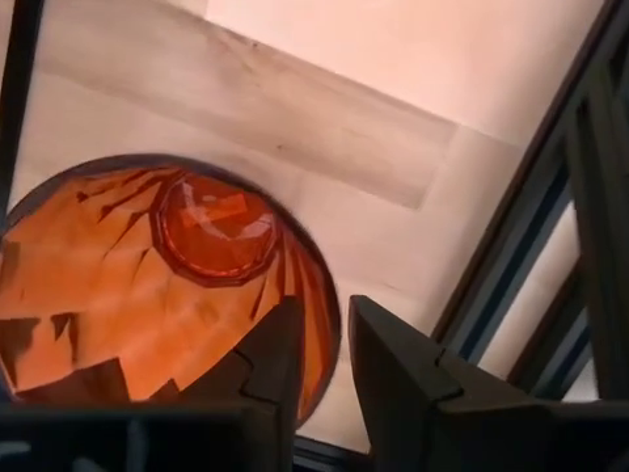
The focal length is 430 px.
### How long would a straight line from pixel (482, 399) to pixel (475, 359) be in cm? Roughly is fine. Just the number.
19

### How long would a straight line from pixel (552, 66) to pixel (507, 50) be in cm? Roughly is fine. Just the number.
2

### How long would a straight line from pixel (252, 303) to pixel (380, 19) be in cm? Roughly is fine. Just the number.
14

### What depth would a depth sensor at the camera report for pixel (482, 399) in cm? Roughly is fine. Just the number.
6

